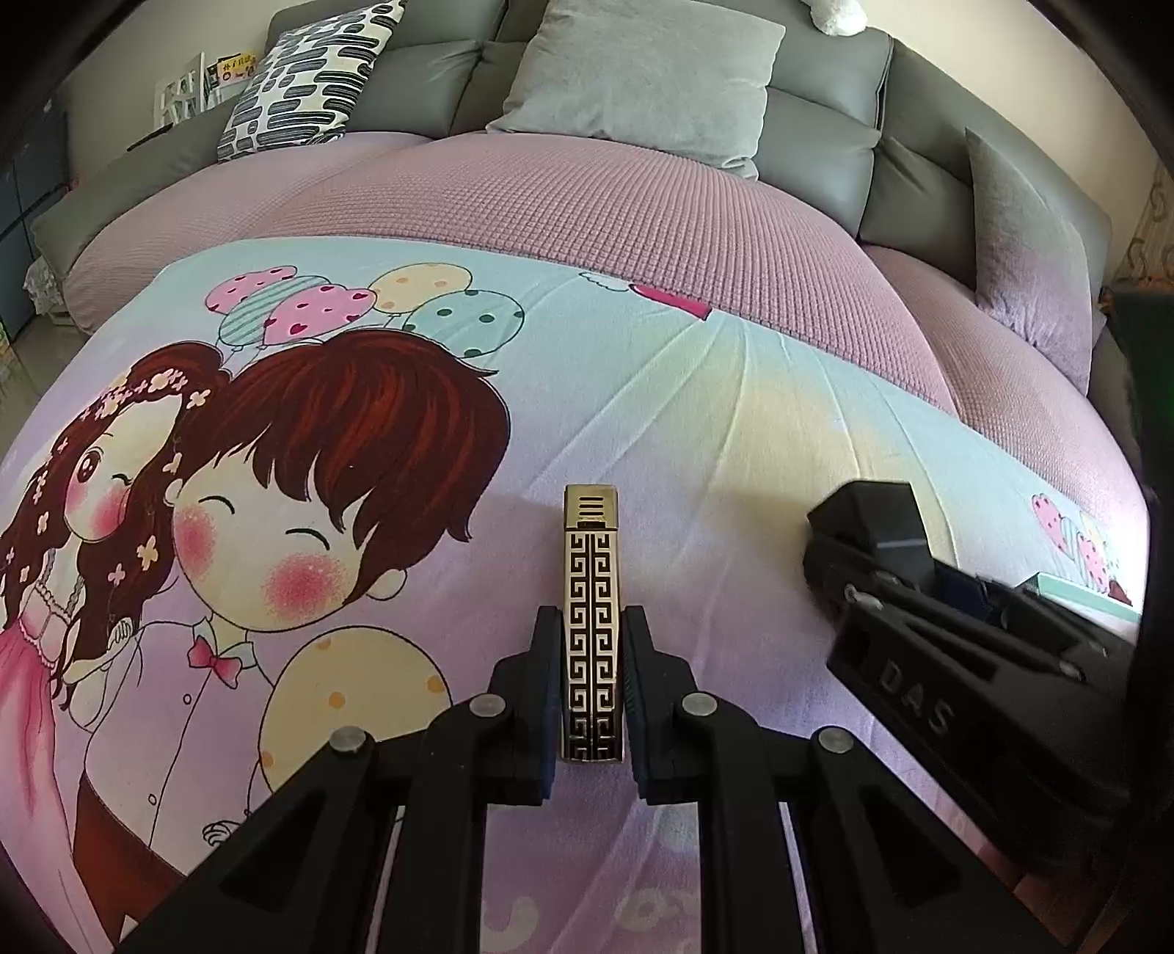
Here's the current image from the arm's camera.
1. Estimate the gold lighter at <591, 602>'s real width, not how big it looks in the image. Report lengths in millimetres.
15 millimetres
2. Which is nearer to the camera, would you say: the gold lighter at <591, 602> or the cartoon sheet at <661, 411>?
the gold lighter
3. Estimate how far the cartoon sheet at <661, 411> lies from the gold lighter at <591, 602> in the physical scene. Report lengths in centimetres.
9.9 centimetres
